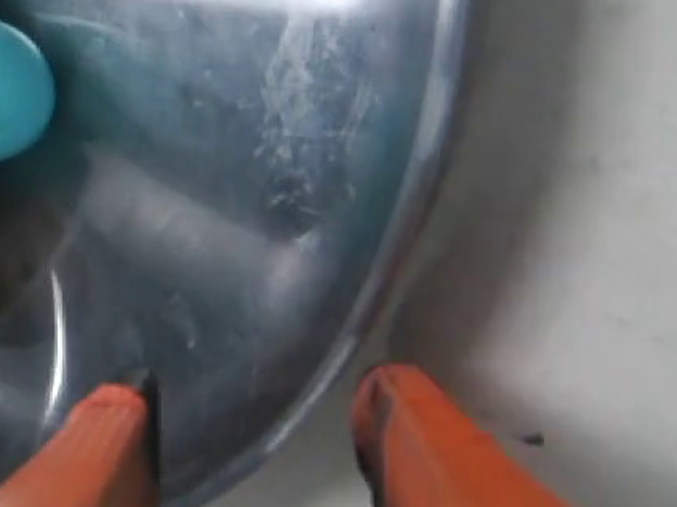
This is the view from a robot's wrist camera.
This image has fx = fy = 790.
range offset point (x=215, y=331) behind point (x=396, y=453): 5 centimetres.
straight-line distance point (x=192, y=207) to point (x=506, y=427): 7 centimetres.
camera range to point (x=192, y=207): 16 centimetres.
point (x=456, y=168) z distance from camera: 13 centimetres.
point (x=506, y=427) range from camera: 13 centimetres.
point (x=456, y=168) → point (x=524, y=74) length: 2 centimetres.
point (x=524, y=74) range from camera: 12 centimetres.
